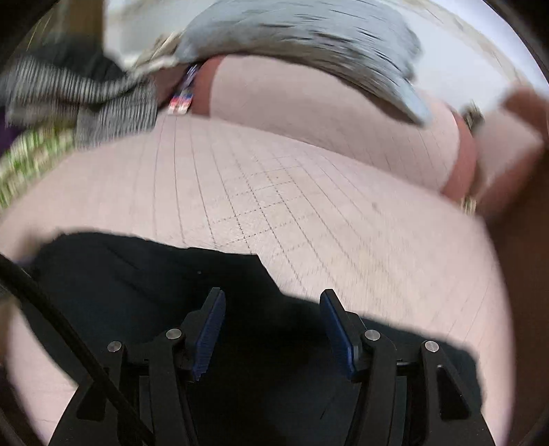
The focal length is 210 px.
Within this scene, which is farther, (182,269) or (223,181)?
(223,181)

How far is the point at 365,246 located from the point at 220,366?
0.754 feet

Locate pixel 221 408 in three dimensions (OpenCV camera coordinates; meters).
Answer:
(-0.039, 0.134, 0.107)

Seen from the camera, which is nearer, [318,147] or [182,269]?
[182,269]

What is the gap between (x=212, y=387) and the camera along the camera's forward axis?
0.392ft

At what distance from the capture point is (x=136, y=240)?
0.21 m

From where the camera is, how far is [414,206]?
14.21 inches

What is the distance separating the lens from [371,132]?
40.5 centimetres

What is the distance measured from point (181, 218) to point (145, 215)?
0.06 m

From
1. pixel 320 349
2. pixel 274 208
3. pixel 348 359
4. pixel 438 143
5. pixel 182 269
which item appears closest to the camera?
pixel 348 359

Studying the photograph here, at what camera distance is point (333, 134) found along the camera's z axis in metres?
0.44

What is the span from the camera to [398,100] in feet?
1.07

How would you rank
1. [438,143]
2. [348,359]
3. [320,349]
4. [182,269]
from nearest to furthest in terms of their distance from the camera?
1. [348,359]
2. [320,349]
3. [182,269]
4. [438,143]

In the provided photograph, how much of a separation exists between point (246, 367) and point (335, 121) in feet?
1.54

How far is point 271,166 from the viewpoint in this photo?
0.36m

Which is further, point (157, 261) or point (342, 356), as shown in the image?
point (157, 261)

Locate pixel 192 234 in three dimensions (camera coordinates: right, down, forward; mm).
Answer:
(-100, 13, 246)

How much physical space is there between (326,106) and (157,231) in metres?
0.41

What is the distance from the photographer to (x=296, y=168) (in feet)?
1.21

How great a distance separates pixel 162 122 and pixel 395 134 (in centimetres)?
55.7

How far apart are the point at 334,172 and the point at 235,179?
18.4 cm

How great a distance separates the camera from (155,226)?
245 mm

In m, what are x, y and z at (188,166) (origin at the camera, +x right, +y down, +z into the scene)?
(-0.146, -0.097, 0.332)
